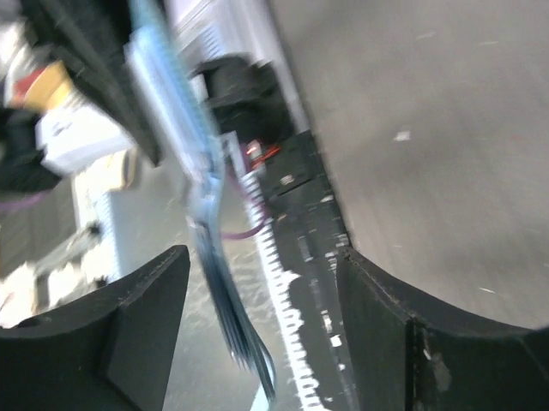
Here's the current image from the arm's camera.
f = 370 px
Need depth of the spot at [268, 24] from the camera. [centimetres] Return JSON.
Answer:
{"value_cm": 57.9}
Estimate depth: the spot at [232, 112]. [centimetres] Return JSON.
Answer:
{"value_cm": 42.3}
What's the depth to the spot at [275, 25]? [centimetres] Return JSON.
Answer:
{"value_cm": 57.3}
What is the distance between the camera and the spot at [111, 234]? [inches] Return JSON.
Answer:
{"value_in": 29.5}
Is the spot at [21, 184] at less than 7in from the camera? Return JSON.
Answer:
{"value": false}
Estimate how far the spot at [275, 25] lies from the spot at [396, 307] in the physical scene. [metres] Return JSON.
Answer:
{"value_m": 0.574}
